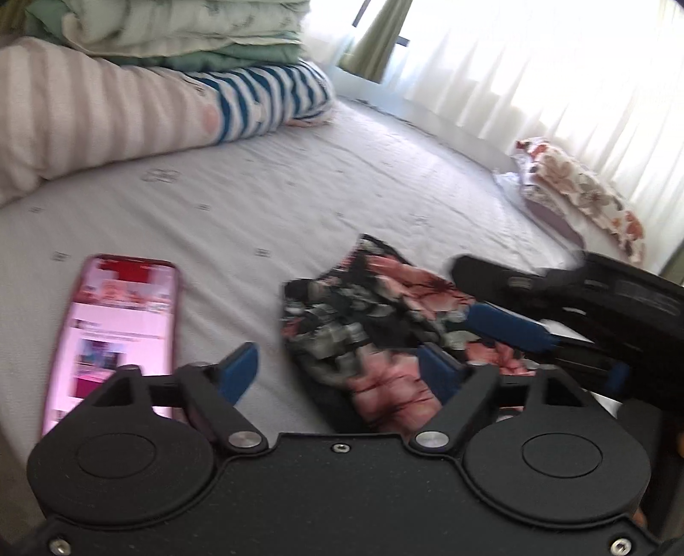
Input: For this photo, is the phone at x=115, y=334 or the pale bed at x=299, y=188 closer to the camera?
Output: The phone
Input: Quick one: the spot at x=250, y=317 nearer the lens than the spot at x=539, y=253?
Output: Yes
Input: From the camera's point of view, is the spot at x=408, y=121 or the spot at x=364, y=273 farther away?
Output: The spot at x=408, y=121
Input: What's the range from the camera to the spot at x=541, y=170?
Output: 100.2 cm
